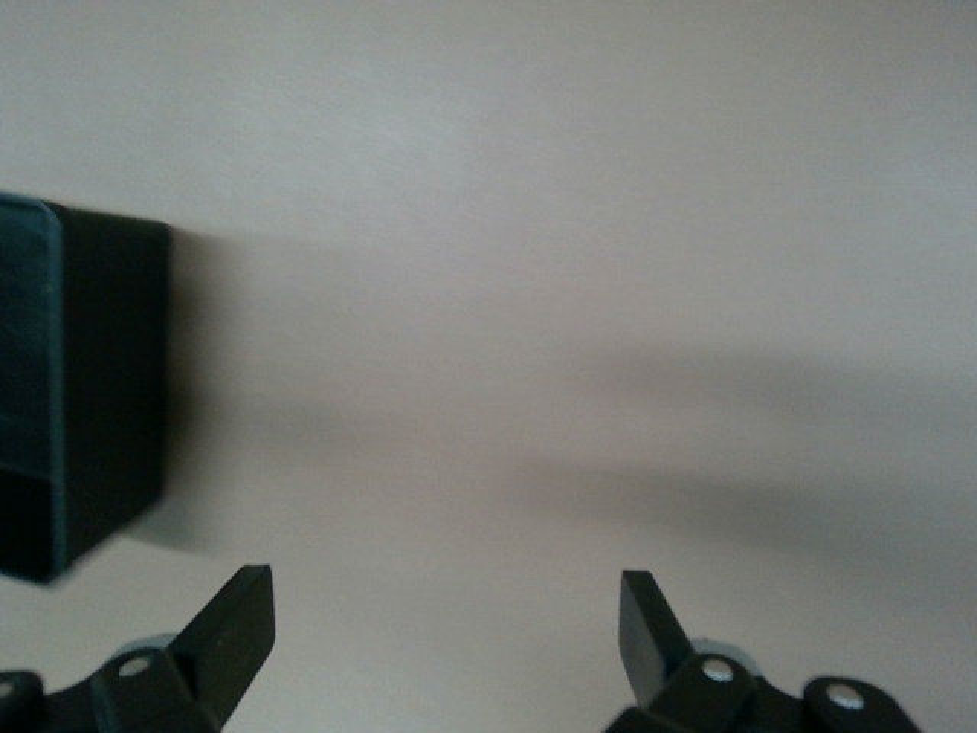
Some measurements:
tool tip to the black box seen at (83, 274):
303 millimeters
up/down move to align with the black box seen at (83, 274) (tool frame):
93 millimeters up
